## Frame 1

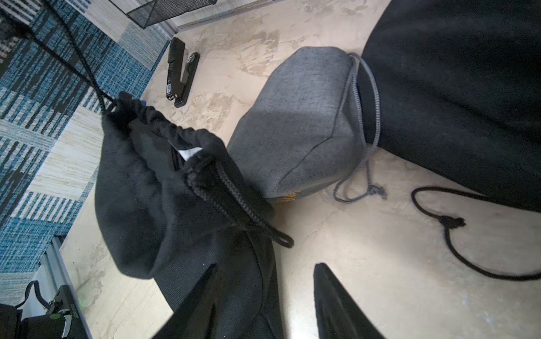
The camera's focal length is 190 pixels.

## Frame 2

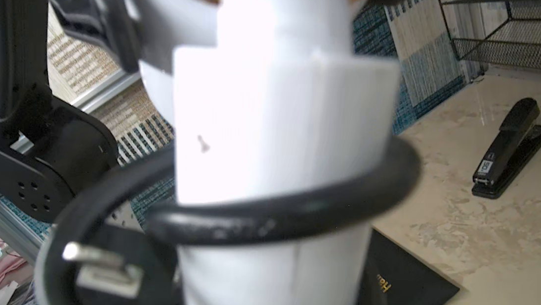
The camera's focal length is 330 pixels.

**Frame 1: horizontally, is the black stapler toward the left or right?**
left

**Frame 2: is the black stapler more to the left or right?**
right

